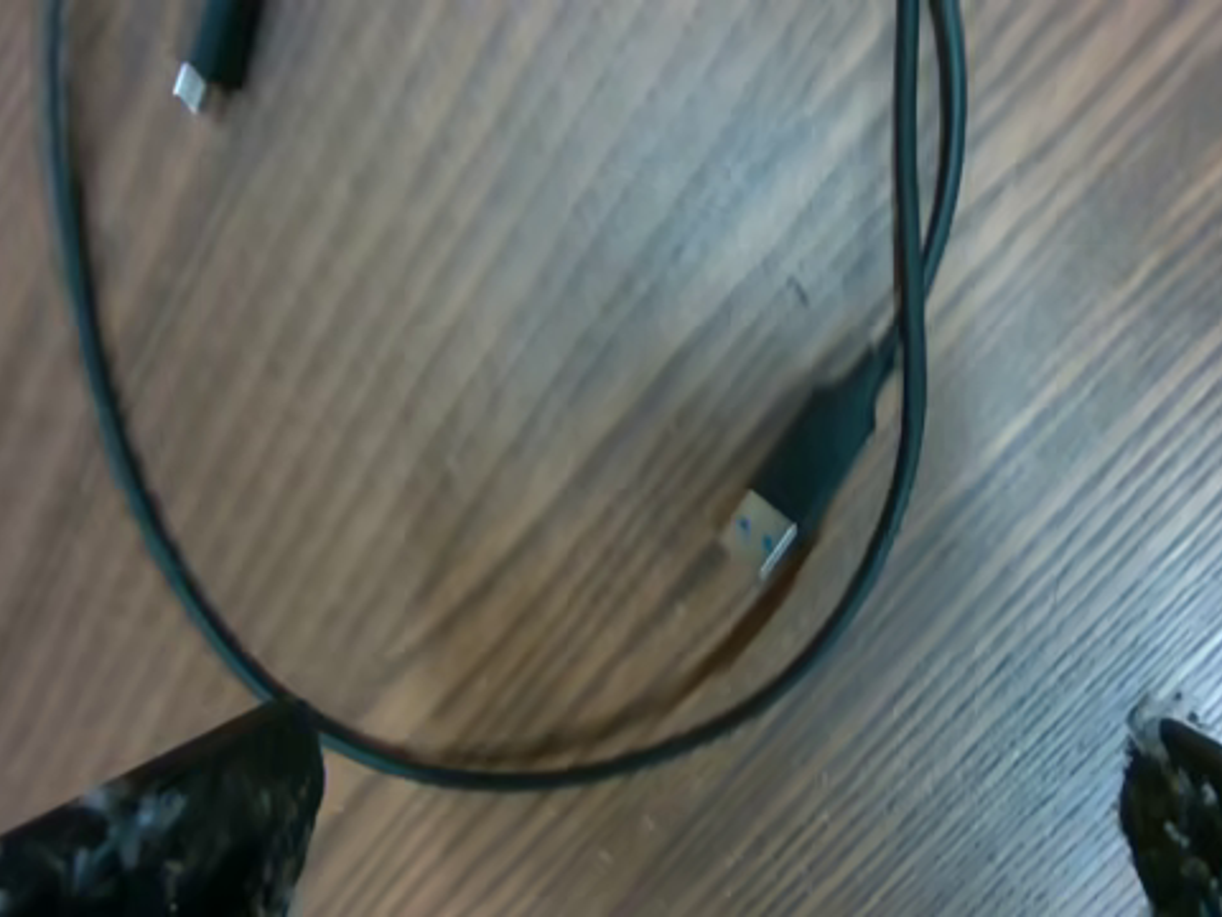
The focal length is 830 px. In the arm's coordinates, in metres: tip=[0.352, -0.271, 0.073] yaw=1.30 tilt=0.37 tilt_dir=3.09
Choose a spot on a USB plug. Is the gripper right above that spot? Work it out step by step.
USB plug: pixel (808, 467)
Going straight down, the gripper lands at: (759, 588)
Gap right in the image ≈ 0.010 m
Gap up in the image ≈ 0.025 m
Image right, in the arm's axes = (cos(yaw), sin(yaw)) = (cos(1.30), sin(1.30)) = (0.267, 0.964)
Image up, in the arm's axes = (-sin(yaw), cos(yaw)) = (-0.964, 0.267)
Move = gap right × image right + gap up × image up = 0.010 × (0.267, 0.964) + 0.025 × (-0.964, 0.267) = (-0.021, 0.016) m
Goal = tip + move = (0.352, -0.271) + (-0.021, 0.016) = (0.331, -0.255) m
Length of the move = √((-0.021)² + 0.016²) = 0.026 m
Lined up (within 0.02 m)? 0.026 ≥ 0.02, so no
